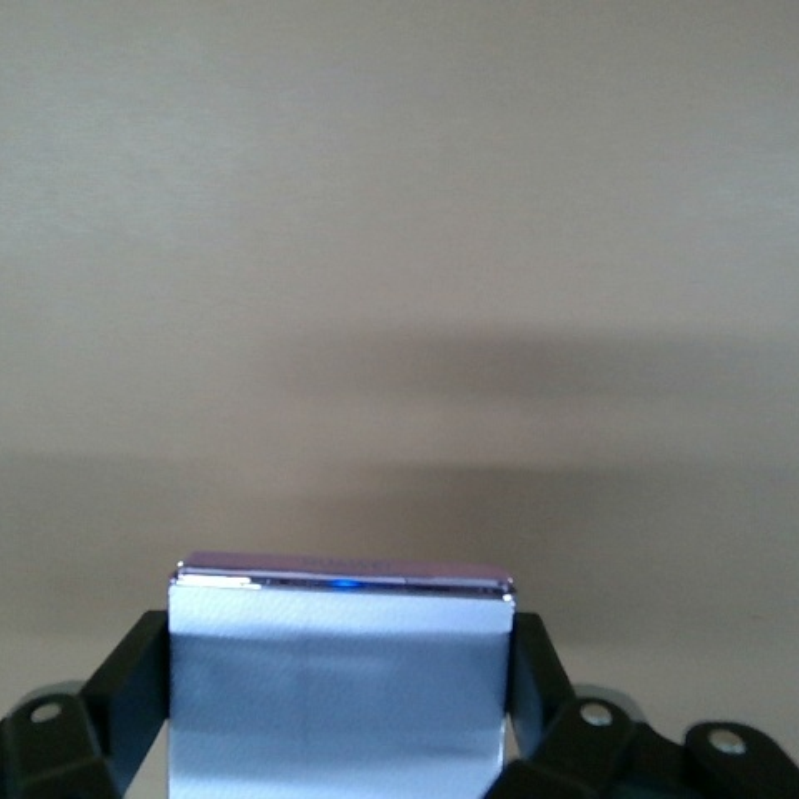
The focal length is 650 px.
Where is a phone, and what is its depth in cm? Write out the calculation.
Location: (332, 678)
Edges: (172, 675), (506, 675)
Span in the image = 506 − 172 = 334 px
Physical span ≈ 7.1 cm
Depth = focal length × physical span / span in the image = 650 × 7.1 / 334 = 13.8 cm
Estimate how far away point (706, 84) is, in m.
0.271
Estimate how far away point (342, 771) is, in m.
0.139
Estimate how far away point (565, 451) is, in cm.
30.4
